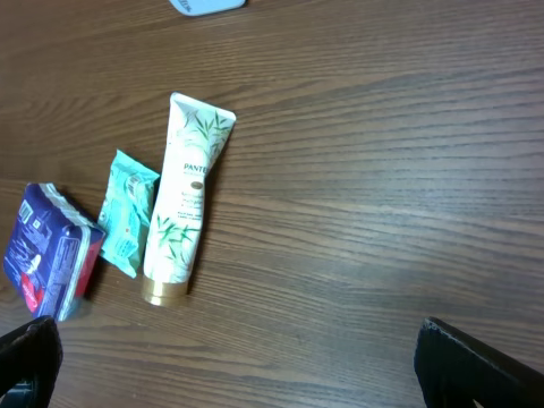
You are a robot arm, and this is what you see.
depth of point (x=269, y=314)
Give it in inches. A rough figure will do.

around 14 in

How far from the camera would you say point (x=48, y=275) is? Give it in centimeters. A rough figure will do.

around 39 cm

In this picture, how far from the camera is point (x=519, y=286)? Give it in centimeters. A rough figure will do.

around 30 cm

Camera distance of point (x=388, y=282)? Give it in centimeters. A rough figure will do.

around 33 cm

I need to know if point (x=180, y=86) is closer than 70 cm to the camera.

yep

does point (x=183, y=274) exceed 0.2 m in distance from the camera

yep

